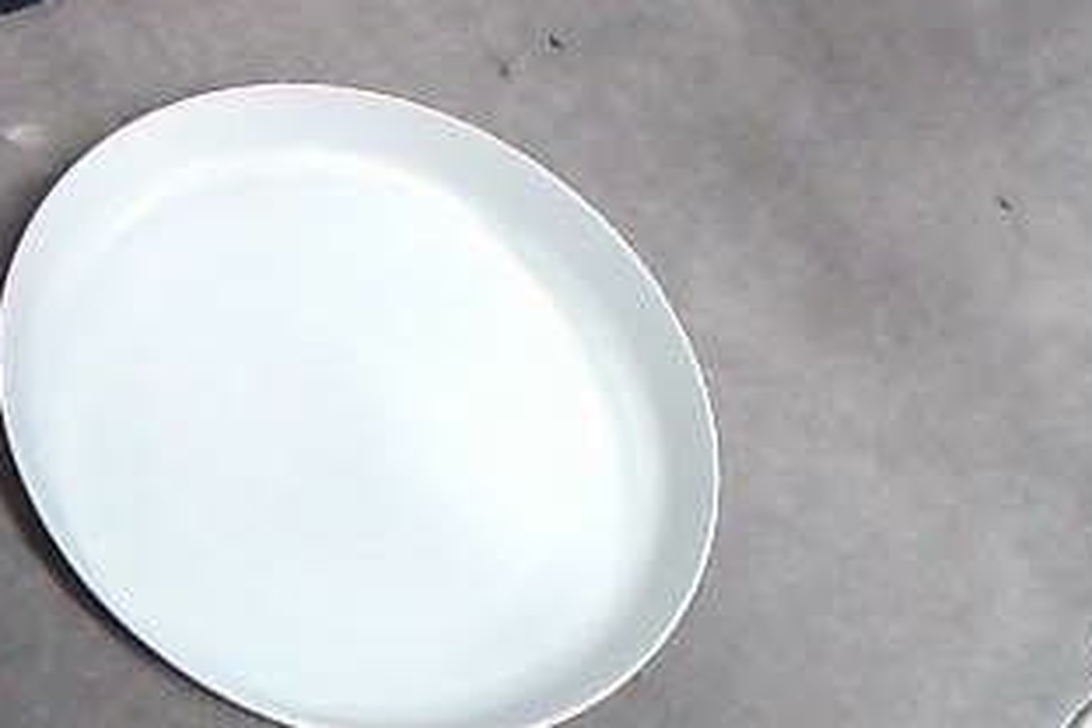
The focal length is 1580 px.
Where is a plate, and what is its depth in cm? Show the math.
Pixel: (362, 414)
Opposite edges: (54, 190), (662, 646)
Size in the image = sqrt((662 - 54)**2 + (646 - 190)**2) = 760 px
True size ~ 18.8 cm
Distance = focal length * true size / size in the image = 1580 * 18.8 / 760 = 39.1 cm
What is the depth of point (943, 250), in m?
0.52
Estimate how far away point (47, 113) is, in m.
0.41
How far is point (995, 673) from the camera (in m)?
0.46
